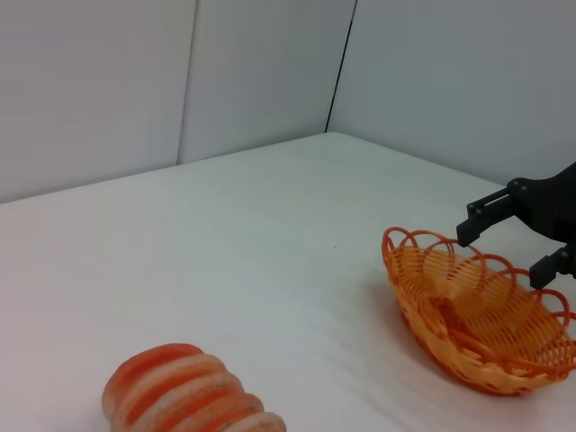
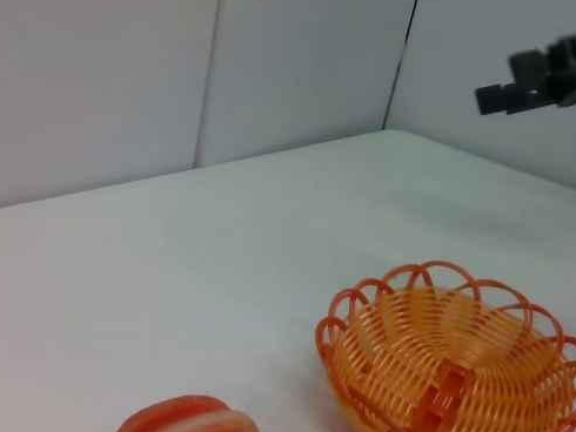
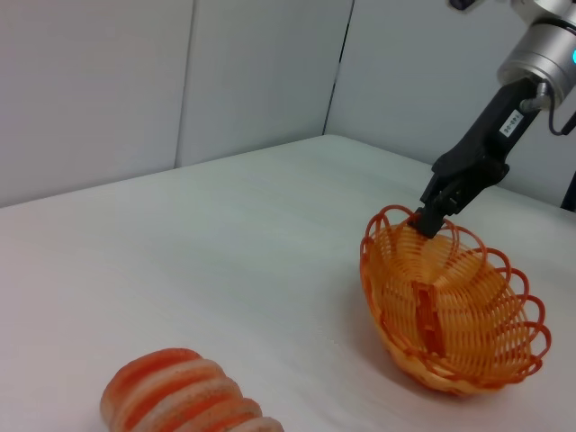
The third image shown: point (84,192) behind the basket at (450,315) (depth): 12.6 centimeters
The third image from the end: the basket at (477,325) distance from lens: 41.9 centimeters
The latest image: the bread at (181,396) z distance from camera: 23.5 centimeters
